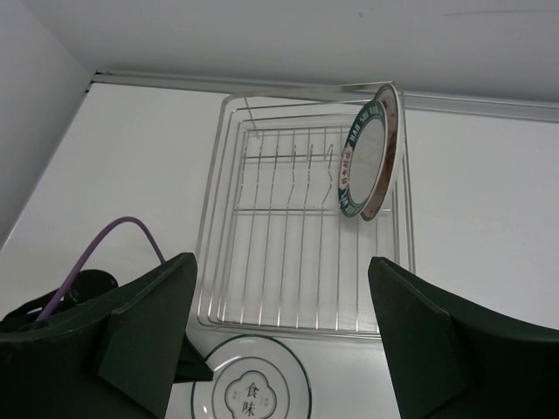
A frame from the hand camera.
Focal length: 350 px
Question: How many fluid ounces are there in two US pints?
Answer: 32 US fluid ounces

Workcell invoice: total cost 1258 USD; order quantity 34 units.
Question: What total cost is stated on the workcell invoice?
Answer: 1258 USD

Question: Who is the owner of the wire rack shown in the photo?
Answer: The photo does not show who owns the rack.

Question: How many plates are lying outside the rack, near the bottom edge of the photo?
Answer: There is one plate lying outside the rack.

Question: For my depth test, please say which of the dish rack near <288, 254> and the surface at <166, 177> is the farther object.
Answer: the surface at <166, 177>

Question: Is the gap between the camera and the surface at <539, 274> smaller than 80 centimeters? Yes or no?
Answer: yes

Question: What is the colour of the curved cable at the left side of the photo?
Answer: Purple

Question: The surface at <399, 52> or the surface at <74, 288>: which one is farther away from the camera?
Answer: the surface at <399, 52>

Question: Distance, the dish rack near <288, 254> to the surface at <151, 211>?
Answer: 29.4 centimeters

